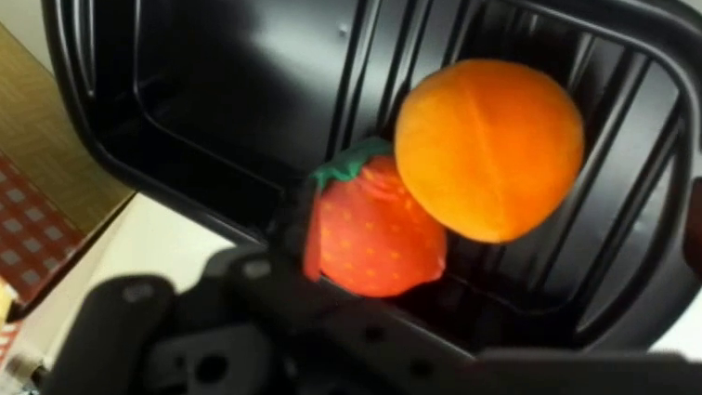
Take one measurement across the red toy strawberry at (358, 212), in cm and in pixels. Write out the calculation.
Actual span ≈ 4.9 cm
Opposite edges: (327, 164), (408, 288)
Apparent span = √((408 − 327)² + (288 − 164)²) = 148 px
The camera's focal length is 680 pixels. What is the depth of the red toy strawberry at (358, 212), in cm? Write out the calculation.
Distance from the camera = focal length × actual span ÷ apparent span = 680 × 4.9 ÷ 148 = 22.5 cm
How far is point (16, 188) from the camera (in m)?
0.27
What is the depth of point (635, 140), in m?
0.21
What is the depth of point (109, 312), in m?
0.10
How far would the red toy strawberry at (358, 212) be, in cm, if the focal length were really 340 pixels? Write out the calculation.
Distance from the camera = focal length × actual span ÷ apparent span = 340 × 4.9 ÷ 148 = 11.3 cm
